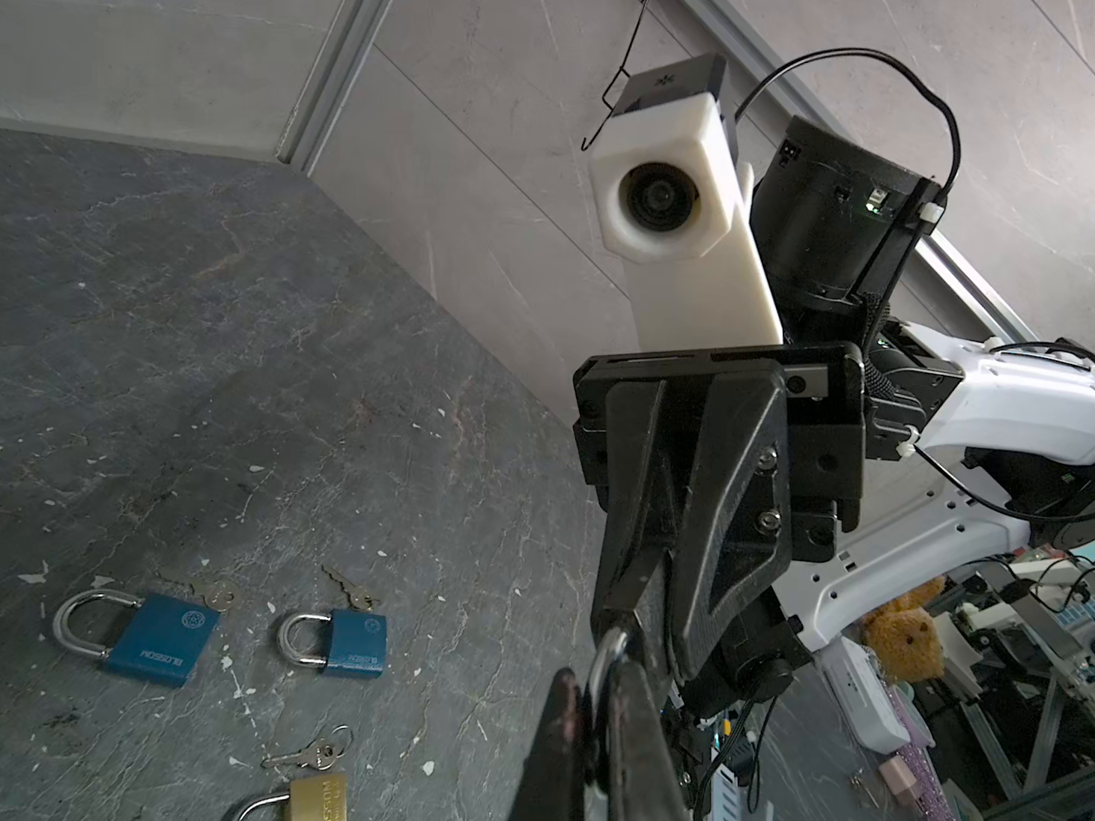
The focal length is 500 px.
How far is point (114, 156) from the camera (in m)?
0.47
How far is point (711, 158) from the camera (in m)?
0.12
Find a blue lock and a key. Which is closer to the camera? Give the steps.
Blue lock: at (354, 656), depth ≈ 31.1 cm
Key: at (359, 600), depth ≈ 34.9 cm
Depths: 31.1 < 34.9
Answer: blue lock
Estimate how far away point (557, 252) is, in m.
0.71
